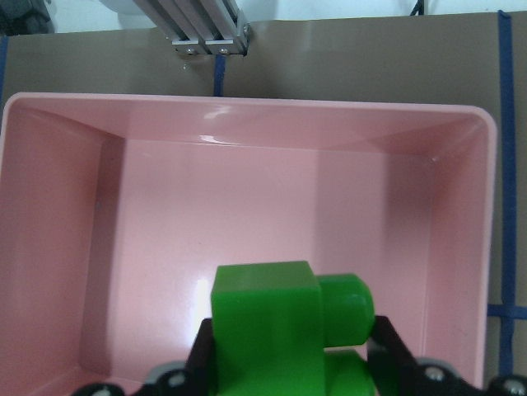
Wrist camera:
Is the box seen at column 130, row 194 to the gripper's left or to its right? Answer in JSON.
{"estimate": "left"}

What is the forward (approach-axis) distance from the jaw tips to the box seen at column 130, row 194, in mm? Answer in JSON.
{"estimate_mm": 203}

